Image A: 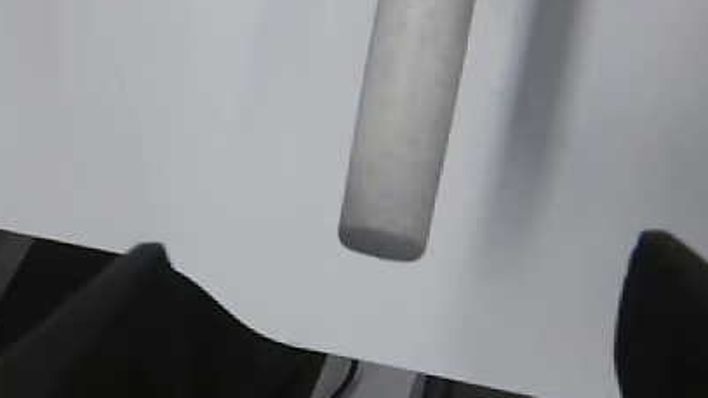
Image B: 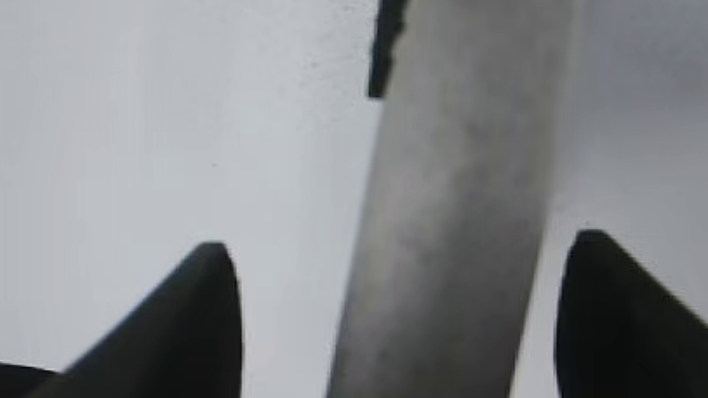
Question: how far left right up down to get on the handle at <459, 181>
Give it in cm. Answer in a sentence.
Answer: 0.4 cm to the right and 3.9 cm up should do it.

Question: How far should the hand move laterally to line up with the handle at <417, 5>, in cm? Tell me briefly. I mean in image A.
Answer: Just about 0.4 cm to the right.

